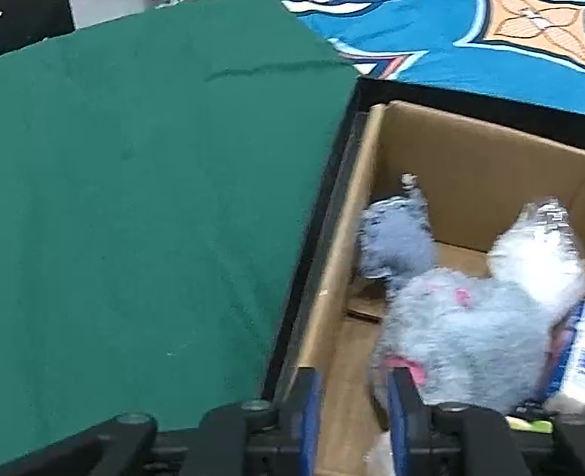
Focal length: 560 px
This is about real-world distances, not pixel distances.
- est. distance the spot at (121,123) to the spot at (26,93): 4.9 inches
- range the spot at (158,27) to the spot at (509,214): 16.0 inches
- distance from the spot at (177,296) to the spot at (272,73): 9.4 inches
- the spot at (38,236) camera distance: 14.7 inches
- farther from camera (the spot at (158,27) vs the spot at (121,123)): the spot at (158,27)
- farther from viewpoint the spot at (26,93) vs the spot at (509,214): the spot at (26,93)
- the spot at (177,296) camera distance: 13.4 inches
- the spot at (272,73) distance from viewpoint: 19.2 inches
